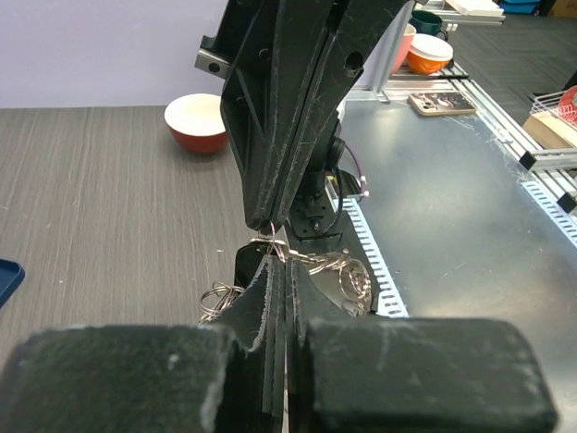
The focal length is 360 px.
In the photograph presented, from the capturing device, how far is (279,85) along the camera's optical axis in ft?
0.48

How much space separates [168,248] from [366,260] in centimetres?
27.1

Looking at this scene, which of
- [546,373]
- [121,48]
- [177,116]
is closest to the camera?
[546,373]

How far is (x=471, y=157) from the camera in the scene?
702 mm

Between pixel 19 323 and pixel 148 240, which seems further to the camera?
pixel 148 240

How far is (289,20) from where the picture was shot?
0.454 ft

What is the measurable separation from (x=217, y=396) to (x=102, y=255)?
1.621 feet

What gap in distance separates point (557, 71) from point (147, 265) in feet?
12.70

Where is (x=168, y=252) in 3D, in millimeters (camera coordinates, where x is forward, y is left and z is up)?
(482, 159, -47)

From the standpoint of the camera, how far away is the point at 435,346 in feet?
0.11

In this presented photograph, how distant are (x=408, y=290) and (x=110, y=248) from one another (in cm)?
39.9

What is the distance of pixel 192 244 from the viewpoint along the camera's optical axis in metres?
0.49

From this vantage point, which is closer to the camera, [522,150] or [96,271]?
[96,271]

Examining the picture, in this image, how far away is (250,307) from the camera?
0.298 feet

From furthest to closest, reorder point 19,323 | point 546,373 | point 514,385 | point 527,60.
point 527,60
point 546,373
point 19,323
point 514,385

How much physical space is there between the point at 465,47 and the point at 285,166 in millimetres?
3741

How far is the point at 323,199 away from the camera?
567 mm

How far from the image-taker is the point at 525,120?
7.963ft

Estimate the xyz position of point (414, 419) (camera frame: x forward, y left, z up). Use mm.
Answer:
(29, -10, -17)

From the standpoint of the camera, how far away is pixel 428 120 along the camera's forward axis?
772mm

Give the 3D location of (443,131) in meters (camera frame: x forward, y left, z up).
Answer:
(0.749, -0.322, 0.175)

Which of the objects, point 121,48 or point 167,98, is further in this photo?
point 167,98

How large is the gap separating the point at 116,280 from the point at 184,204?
0.485 ft
